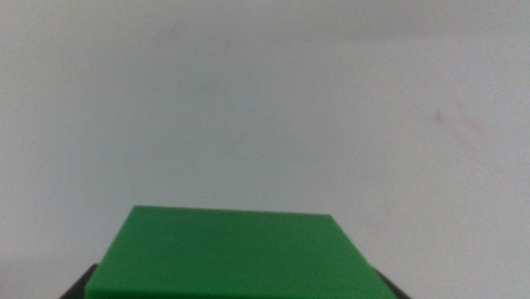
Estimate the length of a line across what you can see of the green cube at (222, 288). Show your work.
Physical size ≈ 5.4 cm
Opposite edges: (86, 288), (387, 288)
Size in pixels = 387 − 86 = 301 px
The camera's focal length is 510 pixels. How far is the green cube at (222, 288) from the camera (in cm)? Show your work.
Distance from the camera = focal length × physical size / size in pixels = 510 × 5.4 / 301 = 9.1 cm
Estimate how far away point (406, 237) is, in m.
0.252
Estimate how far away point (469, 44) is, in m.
0.253
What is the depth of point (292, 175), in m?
0.250
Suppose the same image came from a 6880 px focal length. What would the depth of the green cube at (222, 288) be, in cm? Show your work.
Distance from the camera = focal length × physical size / size in pixels = 6880 × 5.4 / 301 = 123.4 cm
